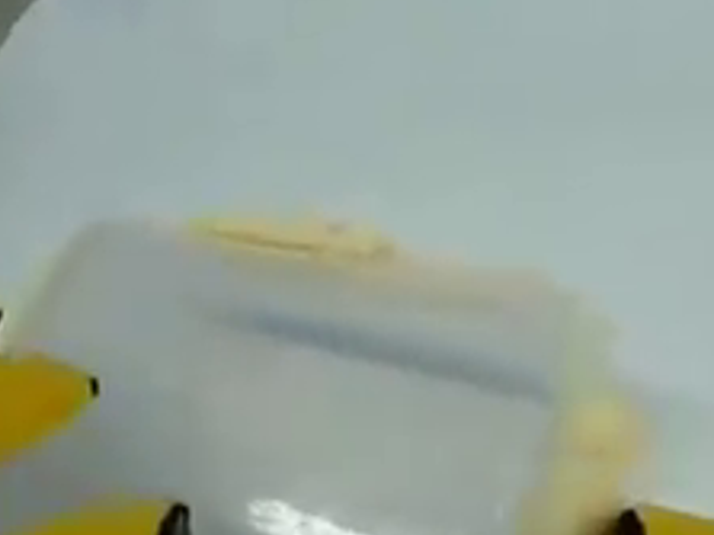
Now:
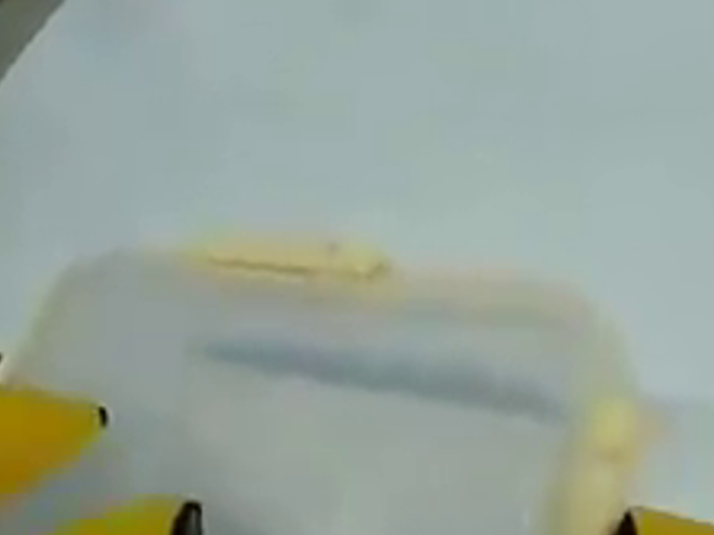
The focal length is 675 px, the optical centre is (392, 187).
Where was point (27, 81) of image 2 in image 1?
[27, 47]
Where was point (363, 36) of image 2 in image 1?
[350, 15]
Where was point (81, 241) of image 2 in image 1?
[73, 206]
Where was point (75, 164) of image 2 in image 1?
[70, 131]
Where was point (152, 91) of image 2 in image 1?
[146, 61]
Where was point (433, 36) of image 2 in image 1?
[417, 17]
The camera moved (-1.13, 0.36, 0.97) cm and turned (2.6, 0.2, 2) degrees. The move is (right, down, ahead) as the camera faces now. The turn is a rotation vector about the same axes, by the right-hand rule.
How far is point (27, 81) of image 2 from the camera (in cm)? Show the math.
Same point in image 1: (27, 47)
Lens distortion: too large to triangulate
Depth ≈ 54.3 cm
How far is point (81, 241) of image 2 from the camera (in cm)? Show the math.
Same point in image 1: (73, 206)
Lens distortion: too large to triangulate
Depth ≈ 33.6 cm
